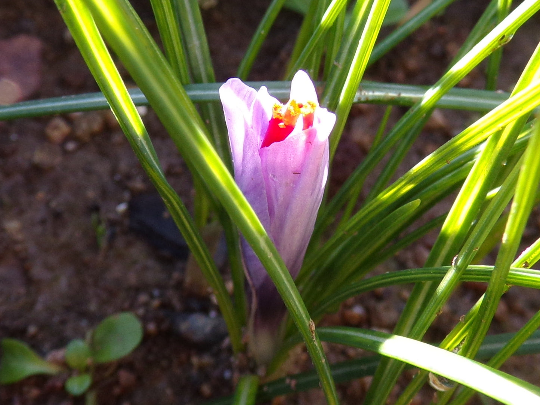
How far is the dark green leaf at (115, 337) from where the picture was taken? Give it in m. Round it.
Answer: 0.17 meters
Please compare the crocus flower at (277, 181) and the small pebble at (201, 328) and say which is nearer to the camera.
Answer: the crocus flower
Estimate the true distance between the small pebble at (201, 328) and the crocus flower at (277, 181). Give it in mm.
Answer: 79 millimeters
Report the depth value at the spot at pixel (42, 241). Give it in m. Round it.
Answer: 0.19 meters
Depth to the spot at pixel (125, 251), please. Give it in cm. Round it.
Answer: 20 centimeters
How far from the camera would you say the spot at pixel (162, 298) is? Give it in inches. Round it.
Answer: 7 inches
